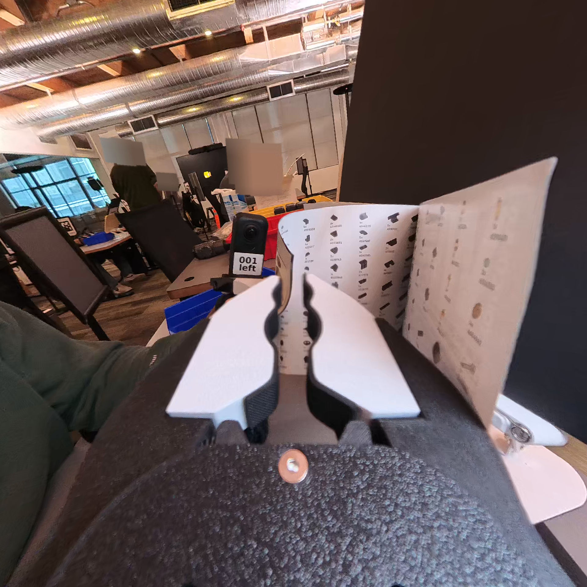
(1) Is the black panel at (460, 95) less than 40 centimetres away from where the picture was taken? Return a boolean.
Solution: True
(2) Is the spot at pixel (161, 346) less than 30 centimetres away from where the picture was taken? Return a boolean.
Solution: False
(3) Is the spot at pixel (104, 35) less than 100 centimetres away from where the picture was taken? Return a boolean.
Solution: False
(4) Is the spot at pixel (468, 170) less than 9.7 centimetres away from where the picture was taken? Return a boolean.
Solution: False
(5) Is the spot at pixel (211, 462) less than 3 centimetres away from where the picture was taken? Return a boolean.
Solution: False
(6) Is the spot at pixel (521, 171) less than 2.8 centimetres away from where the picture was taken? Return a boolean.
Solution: False
